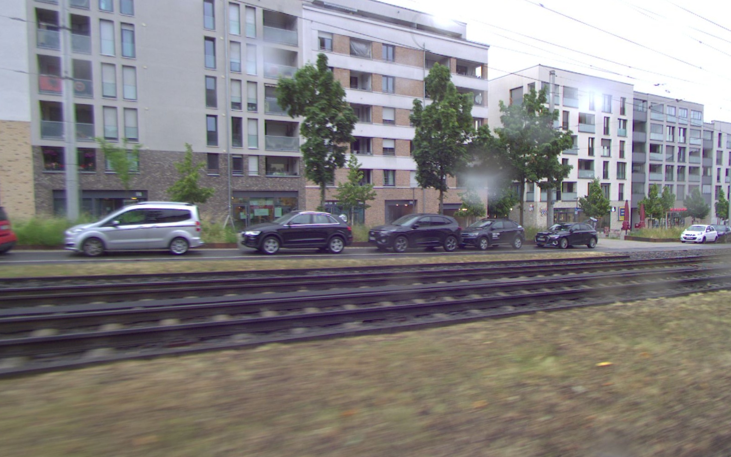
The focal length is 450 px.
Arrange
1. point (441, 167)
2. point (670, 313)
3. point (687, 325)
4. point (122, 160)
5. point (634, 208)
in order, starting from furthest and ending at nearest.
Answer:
point (634, 208) → point (441, 167) → point (122, 160) → point (670, 313) → point (687, 325)

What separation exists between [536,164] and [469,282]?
18303 millimetres

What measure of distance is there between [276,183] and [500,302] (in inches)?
1331

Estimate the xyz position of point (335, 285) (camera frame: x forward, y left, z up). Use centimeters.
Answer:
(919, 59, -110)

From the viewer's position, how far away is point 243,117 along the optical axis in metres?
37.4

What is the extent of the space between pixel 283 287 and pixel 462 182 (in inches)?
1668

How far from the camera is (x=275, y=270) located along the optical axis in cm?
1111

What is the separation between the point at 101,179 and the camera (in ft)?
109

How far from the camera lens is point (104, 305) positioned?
6811 mm

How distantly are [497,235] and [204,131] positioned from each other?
2459 centimetres

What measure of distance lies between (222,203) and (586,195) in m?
37.8

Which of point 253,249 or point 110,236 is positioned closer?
point 110,236

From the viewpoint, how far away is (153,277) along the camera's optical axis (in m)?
9.90

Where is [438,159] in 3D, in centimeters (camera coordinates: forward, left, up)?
(2391, -391, 350)

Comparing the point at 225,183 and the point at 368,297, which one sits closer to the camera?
the point at 368,297

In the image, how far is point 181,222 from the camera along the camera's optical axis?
16238 mm

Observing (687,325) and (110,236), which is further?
(110,236)

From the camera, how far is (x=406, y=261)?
13.2m

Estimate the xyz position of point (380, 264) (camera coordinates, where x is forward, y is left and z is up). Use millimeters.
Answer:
(12405, -435, -935)

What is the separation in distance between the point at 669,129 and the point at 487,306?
77.3 m

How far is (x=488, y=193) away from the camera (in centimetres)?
5121

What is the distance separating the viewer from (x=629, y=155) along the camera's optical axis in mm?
62405

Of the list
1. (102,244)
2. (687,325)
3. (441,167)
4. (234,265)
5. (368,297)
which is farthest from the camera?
(441,167)
